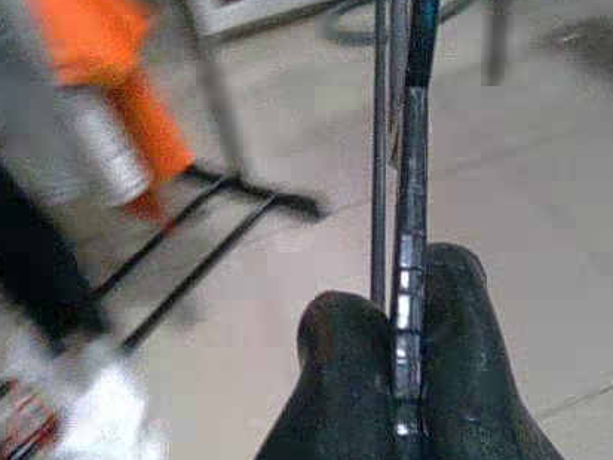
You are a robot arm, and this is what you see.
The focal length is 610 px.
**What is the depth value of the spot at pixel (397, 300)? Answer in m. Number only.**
0.074

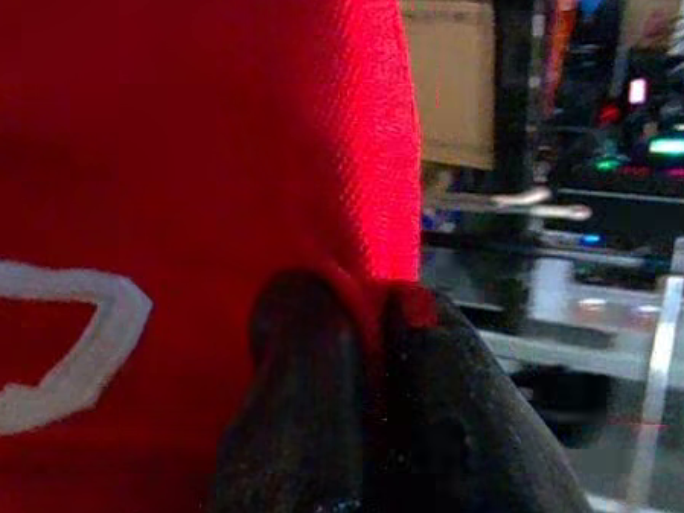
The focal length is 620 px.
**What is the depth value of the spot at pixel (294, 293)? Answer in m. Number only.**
0.078

